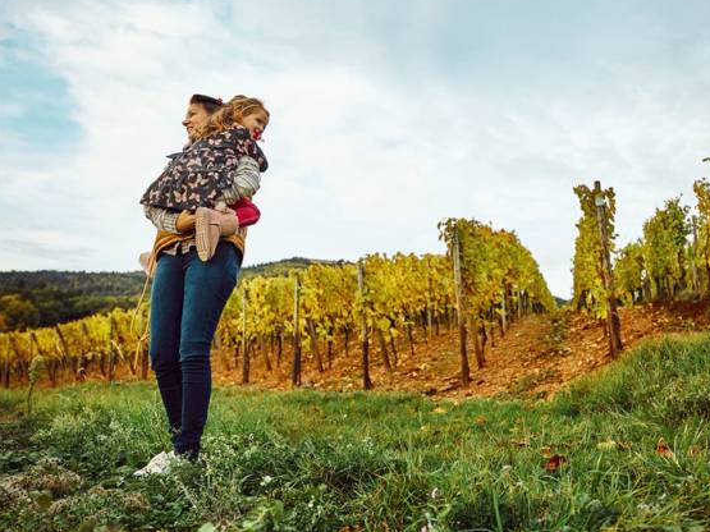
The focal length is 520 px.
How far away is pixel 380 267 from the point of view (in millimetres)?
19185

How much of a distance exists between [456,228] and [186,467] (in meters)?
12.4

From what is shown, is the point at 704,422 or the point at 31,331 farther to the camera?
the point at 31,331

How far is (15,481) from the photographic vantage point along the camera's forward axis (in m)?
2.21

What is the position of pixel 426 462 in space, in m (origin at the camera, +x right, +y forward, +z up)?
(0.31, 2.24, -0.85)

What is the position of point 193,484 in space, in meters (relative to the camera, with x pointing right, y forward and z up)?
(-0.62, 2.07, -0.85)

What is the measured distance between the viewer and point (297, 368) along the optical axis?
1814cm

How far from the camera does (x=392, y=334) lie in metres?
17.5

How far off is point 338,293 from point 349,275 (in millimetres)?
889

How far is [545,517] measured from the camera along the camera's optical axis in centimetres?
135

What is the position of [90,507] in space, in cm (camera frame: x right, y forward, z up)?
(-87, 178, -80)

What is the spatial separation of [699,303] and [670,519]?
1404 cm

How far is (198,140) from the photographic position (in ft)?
9.97

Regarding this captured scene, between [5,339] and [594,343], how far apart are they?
50.0 m

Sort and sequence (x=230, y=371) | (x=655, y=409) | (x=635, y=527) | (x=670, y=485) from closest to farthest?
1. (x=635, y=527)
2. (x=670, y=485)
3. (x=655, y=409)
4. (x=230, y=371)

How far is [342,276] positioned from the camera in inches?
830

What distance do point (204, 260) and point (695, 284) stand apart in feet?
65.8

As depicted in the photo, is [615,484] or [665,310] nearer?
[615,484]

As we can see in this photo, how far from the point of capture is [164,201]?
110 inches

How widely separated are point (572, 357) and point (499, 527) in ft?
38.2

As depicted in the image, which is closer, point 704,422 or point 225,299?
point 225,299

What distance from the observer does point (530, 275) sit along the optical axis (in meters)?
23.7

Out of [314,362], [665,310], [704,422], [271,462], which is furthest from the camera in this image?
[314,362]
